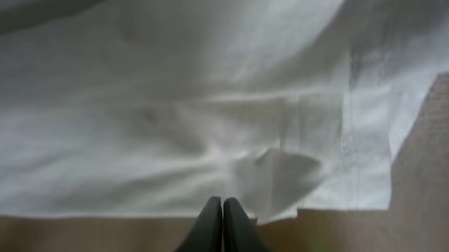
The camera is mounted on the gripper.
Operator: Move the jaws to point at the white cloth at [183, 101]: how far each way?
(a) left 2 cm, then up 4 cm (b) left 2 cm, then down 4 cm
Robot: (a)
